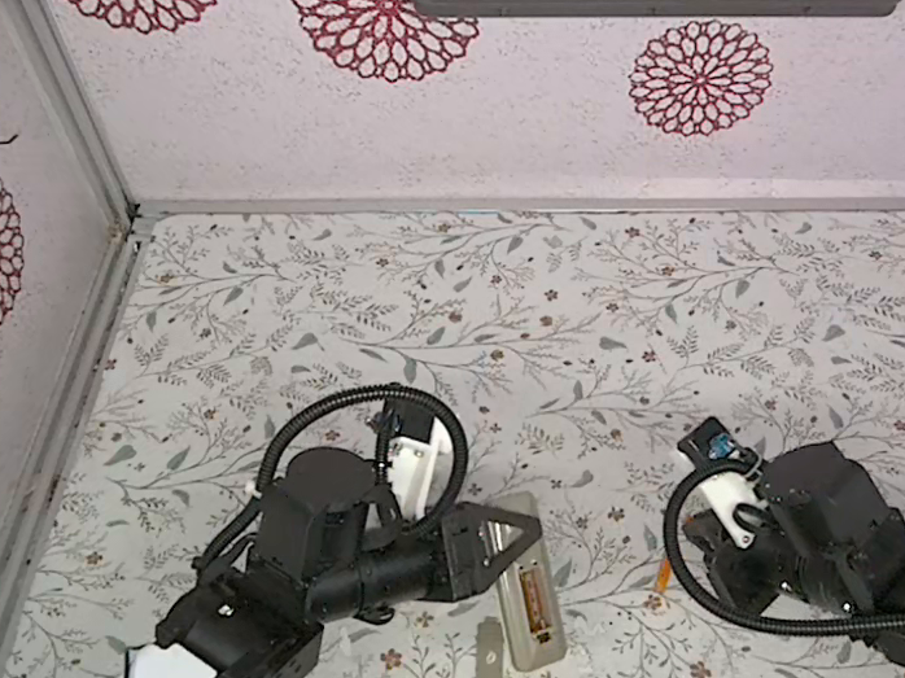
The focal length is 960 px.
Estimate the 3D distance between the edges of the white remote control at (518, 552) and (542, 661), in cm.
8.3
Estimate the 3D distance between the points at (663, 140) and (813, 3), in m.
0.312
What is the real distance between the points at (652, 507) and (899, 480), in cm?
25.7
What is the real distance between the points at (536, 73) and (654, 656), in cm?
65.6
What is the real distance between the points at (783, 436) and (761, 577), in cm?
34.5
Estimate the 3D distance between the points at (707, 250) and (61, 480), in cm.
77.2
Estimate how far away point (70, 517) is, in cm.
96.0
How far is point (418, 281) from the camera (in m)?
1.159
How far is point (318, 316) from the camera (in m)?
1.131
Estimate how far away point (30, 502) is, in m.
1.014
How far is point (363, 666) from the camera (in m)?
0.869
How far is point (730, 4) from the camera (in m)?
0.946
